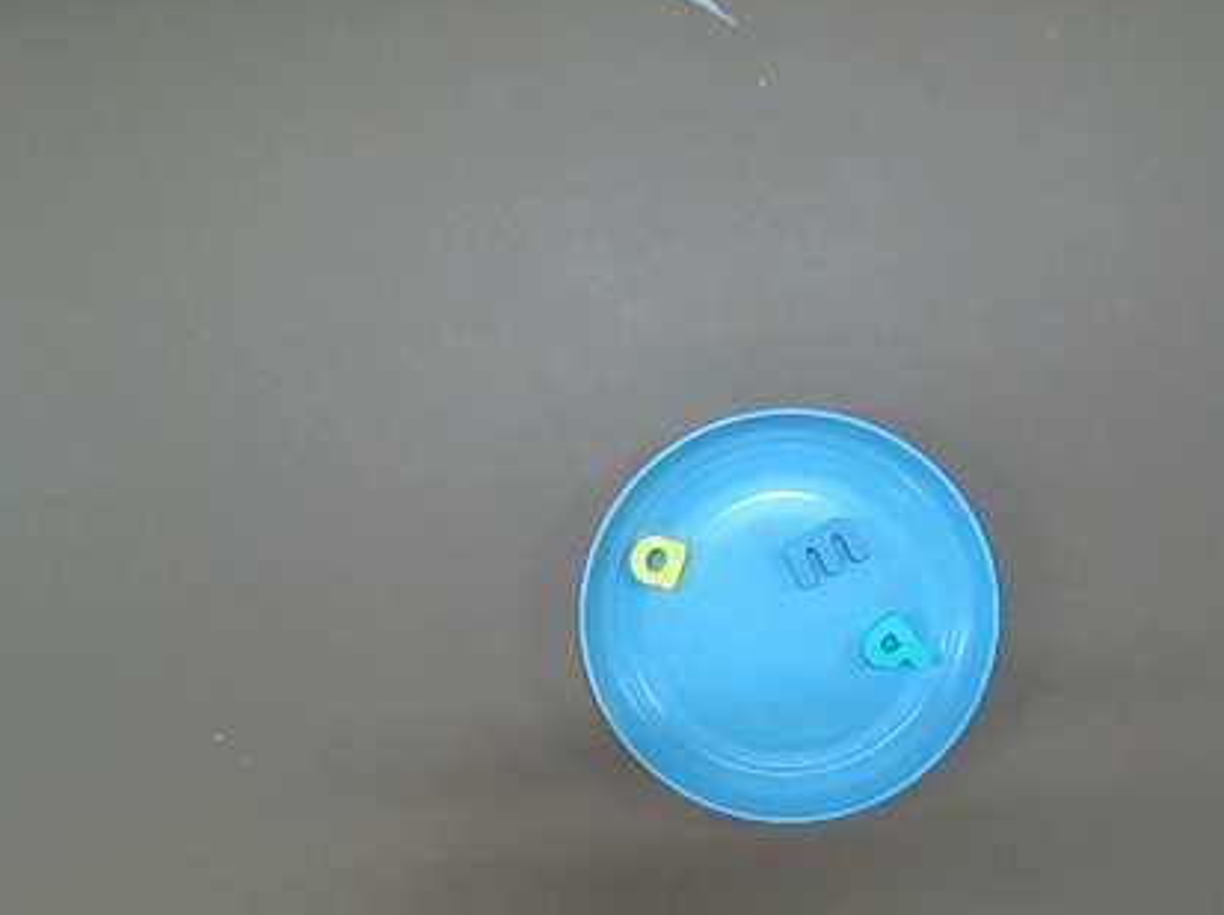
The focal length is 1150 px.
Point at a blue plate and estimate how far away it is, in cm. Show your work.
Pixel: (786, 590)
Edges: (642, 763), (937, 468)
Span in pixels = √((937 - 642)² + (763 - 468)²) = 417 px
Actual span ≈ 19.7 cm
Distance = focal length × actual span / span in pixels = 1150 × 19.7 / 417 = 54.3 cm
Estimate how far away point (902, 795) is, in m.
0.57
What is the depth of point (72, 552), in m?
0.56
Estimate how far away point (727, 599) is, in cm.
55.7
